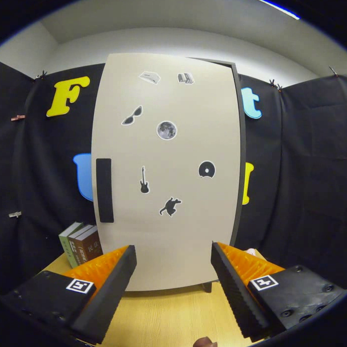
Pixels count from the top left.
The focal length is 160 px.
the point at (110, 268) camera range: 10cm
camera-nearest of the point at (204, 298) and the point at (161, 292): the point at (204, 298)
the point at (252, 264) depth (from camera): 9cm
